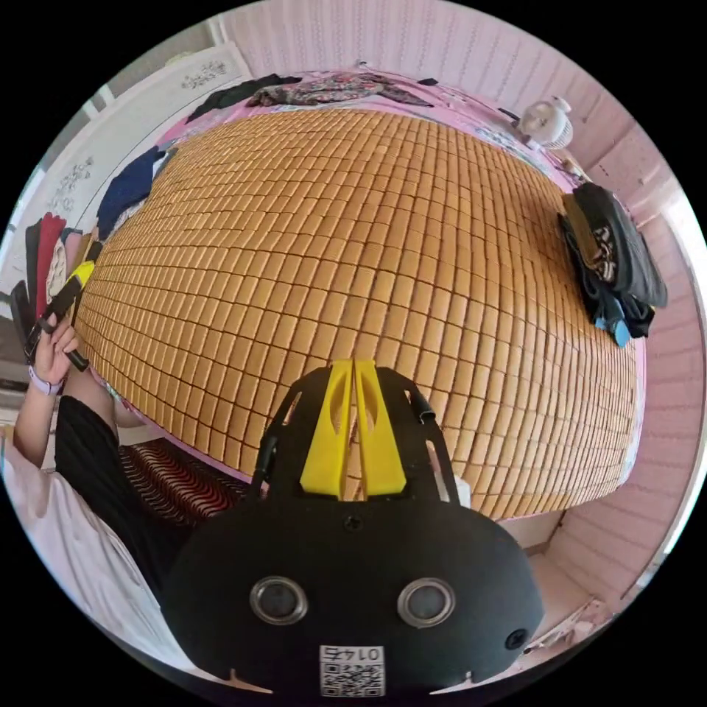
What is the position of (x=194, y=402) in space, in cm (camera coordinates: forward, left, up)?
(20.2, 19.3, -4.9)

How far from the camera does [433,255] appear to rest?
8.46 inches

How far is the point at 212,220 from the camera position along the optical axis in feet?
0.77

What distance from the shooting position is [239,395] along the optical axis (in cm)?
20.2

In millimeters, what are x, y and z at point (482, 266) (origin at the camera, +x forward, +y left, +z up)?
(214, -160, 119)

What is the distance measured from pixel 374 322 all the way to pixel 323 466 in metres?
0.17

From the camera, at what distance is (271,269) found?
21.9 cm

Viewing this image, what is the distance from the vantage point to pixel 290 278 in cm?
21.6

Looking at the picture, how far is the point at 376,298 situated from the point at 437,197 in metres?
0.20

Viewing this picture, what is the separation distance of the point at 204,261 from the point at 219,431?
0.742ft

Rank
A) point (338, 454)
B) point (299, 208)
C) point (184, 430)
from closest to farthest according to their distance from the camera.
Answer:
point (338, 454) < point (184, 430) < point (299, 208)

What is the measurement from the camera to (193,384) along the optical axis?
20.4 centimetres

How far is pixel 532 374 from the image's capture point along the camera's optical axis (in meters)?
0.20

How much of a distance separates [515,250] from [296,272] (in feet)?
0.99

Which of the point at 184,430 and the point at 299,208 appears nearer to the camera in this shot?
the point at 184,430

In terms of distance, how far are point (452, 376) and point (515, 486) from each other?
0.579ft

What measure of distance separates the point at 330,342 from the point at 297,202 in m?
0.21

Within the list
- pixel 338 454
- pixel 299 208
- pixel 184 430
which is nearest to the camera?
pixel 338 454

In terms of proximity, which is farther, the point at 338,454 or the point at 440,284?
the point at 440,284

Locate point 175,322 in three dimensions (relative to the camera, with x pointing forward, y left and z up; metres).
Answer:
(0.213, 0.241, 0.051)

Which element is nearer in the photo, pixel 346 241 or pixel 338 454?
pixel 338 454

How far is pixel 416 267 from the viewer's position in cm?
21.3

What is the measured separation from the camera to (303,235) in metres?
0.22
